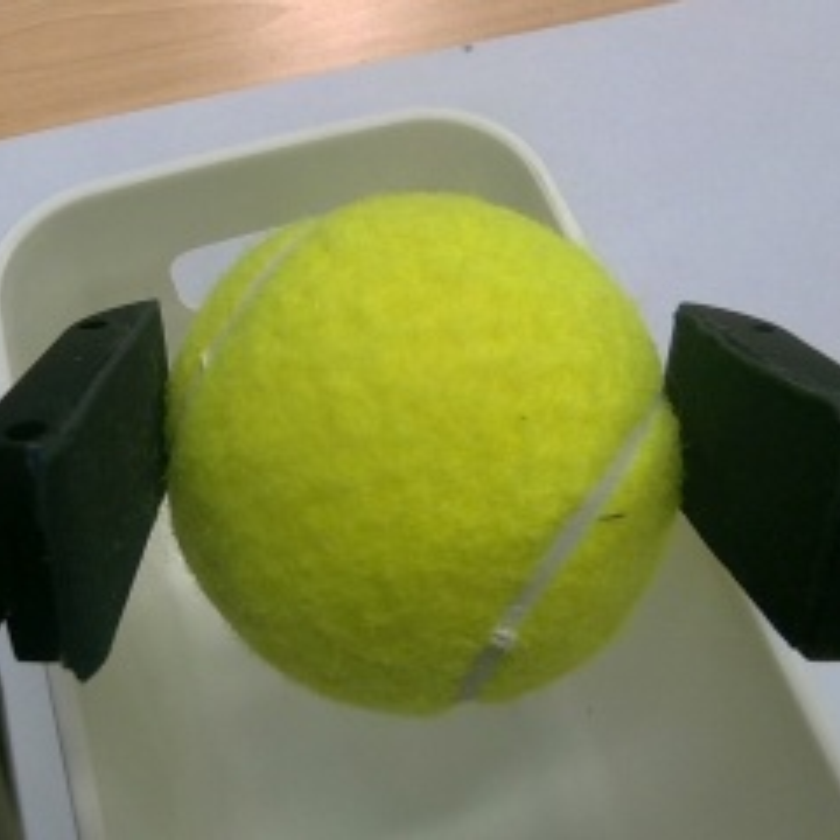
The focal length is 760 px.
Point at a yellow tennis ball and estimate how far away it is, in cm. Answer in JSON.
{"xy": [421, 449], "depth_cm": 8.6}
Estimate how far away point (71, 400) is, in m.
0.08
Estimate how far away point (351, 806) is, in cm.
18.0
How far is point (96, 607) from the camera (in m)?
0.08
